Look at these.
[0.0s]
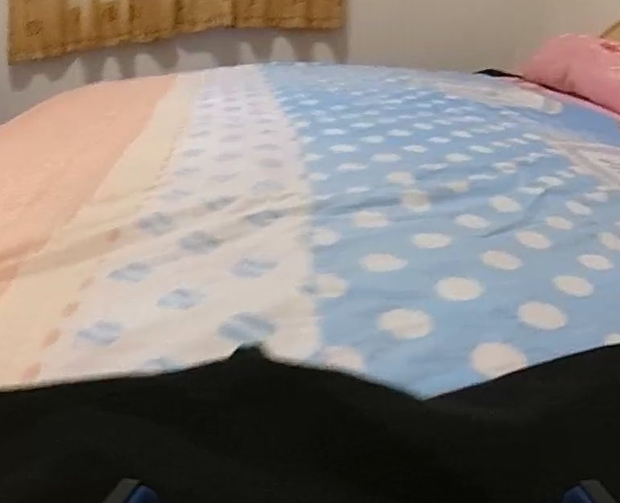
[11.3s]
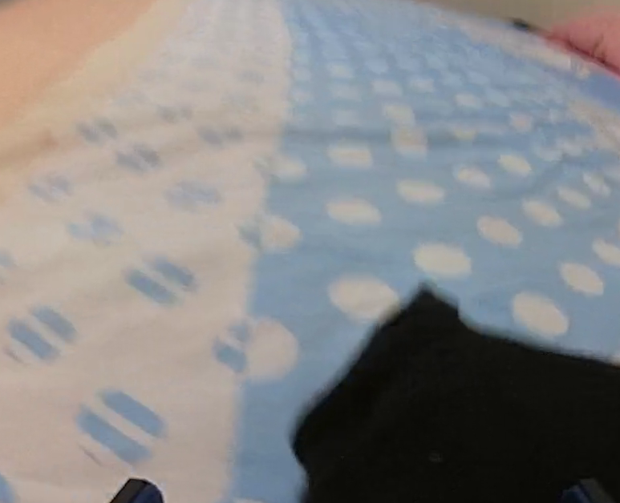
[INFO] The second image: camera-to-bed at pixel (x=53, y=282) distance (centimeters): 19
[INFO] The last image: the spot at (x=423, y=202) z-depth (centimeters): 28
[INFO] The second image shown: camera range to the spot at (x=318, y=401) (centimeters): 15
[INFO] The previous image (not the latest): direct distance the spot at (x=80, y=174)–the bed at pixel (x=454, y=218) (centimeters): 40
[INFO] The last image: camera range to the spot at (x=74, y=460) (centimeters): 13
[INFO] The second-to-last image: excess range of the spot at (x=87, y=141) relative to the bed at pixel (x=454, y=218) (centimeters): 24
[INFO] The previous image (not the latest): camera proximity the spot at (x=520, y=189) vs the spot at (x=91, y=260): spot at (x=91, y=260)
